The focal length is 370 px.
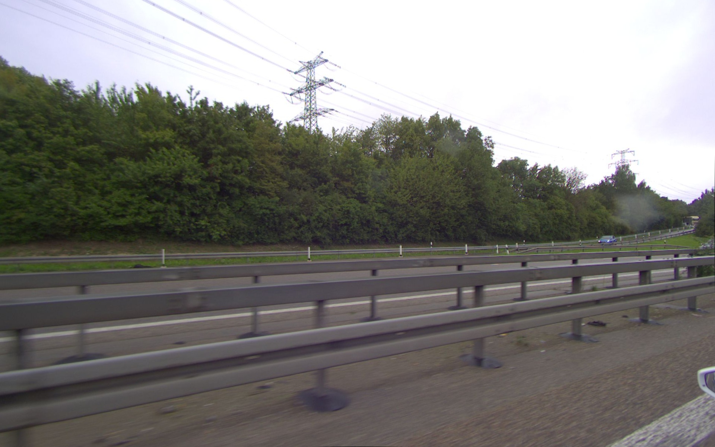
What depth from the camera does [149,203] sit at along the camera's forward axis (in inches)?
1014

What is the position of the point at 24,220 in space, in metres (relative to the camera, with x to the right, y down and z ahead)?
(-20.05, -0.32, 21.86)

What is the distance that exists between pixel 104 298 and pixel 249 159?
80.6ft

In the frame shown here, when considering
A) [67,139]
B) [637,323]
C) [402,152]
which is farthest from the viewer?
[402,152]

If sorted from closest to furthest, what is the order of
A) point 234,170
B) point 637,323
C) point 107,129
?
point 637,323
point 107,129
point 234,170

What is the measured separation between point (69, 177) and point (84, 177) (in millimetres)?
1339

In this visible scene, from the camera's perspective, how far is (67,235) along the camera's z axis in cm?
2393

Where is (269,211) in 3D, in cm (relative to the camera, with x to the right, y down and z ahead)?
(-785, -126, 3164)

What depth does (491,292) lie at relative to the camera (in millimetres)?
8960

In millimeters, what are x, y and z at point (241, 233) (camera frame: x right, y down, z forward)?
(-9821, 567, 30211)

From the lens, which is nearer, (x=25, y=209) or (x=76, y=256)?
(x=76, y=256)

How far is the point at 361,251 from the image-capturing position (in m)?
36.4

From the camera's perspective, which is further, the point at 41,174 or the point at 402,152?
the point at 402,152

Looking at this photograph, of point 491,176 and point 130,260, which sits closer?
point 130,260

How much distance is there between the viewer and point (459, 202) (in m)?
43.8

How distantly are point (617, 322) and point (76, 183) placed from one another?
98.1ft

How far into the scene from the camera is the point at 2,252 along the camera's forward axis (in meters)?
21.3

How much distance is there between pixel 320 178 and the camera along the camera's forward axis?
38229 millimetres

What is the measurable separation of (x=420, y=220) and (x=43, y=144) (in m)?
34.2

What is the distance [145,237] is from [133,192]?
336cm

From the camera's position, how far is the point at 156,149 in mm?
25817

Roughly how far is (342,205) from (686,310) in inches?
1205

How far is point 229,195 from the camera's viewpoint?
31.8 metres
